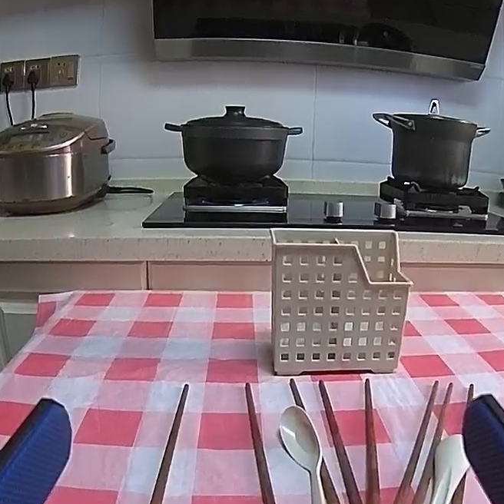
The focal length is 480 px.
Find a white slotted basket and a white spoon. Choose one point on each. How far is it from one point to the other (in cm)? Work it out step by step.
White slotted basket: at (339, 289), depth ≈ 48.3 cm
White spoon: at (297, 431), depth ≈ 40.7 cm
Difference across the image ≈ 13.3 cm
Depth difference = 48.3 - 40.7 = 7.6 cm
Total distance = √(difference across the image² + depth difference²) = √(13.3² + 7.6²) = 15.3 cm
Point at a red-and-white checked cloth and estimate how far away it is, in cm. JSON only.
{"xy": [114, 355], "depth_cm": 54.1}
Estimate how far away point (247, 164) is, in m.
0.953
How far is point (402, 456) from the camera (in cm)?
36.9
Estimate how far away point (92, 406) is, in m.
0.430
